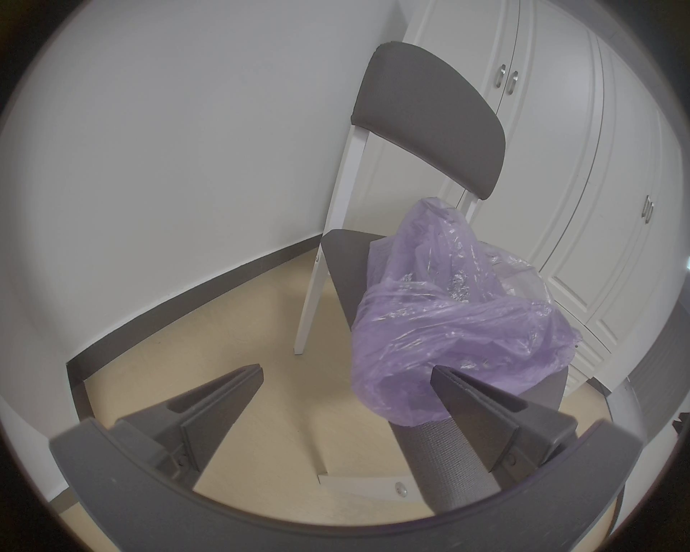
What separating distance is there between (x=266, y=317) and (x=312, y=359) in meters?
0.226

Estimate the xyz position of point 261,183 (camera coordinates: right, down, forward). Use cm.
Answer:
(-29.2, -32.7, 57.7)

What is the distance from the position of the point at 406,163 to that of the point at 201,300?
0.876 metres

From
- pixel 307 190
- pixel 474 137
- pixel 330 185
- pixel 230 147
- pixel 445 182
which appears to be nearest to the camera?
pixel 474 137

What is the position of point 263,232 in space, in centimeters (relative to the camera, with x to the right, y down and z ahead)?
(-32.9, -17.9, 70.8)

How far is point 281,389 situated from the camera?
45.4 centimetres

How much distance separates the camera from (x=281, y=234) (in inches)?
32.21

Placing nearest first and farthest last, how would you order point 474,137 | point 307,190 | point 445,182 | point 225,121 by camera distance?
point 474,137, point 225,121, point 445,182, point 307,190

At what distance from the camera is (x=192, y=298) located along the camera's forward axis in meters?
0.518

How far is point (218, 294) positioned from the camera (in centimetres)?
62.7

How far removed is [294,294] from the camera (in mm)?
775

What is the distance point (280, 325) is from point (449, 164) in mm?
669

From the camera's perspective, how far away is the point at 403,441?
0.088m

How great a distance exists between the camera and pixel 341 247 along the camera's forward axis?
0.257m

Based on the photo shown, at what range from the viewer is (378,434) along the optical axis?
1.358 feet

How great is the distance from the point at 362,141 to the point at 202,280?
62.9cm

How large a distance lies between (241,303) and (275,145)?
22.89 inches

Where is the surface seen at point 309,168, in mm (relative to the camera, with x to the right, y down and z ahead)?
(-154, -480, 746)

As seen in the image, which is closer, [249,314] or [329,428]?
[329,428]

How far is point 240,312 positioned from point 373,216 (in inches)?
24.56

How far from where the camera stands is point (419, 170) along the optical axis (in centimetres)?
57.3

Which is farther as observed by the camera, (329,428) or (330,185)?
(330,185)

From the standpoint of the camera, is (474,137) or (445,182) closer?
(474,137)
